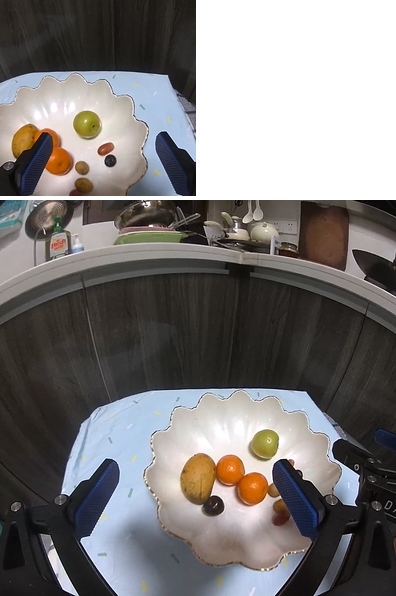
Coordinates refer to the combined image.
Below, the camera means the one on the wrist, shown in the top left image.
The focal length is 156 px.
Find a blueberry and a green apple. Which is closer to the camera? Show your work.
Blueberry: at (109, 160), depth ≈ 23.2 cm
Green apple: at (87, 124), depth ≈ 25.7 cm
Compare the depths: 23.2 < 25.7
Closer: blueberry
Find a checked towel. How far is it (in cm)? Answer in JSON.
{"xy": [195, 127], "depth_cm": 28.5}
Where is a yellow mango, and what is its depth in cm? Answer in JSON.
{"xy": [23, 138], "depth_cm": 24.2}
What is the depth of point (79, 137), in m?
0.28
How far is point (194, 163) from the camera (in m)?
0.07
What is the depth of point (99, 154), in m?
0.26
